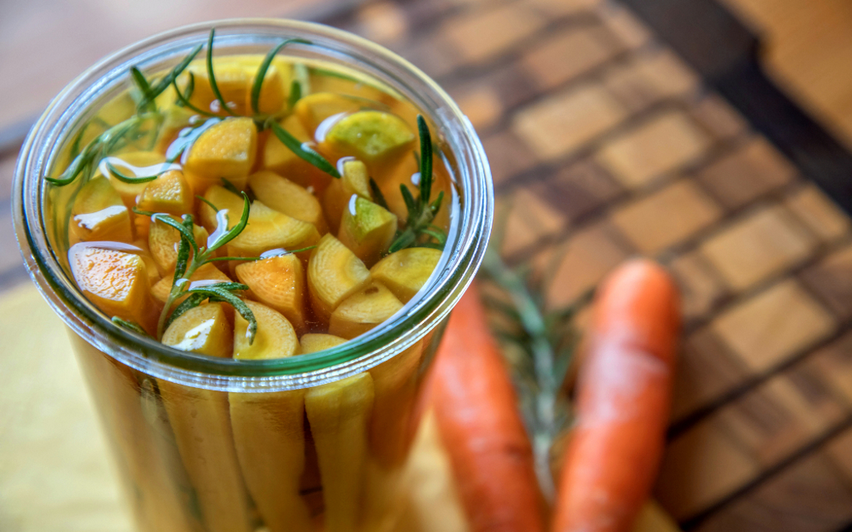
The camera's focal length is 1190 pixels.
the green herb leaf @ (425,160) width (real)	0.1 inches
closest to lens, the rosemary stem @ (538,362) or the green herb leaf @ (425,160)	the green herb leaf
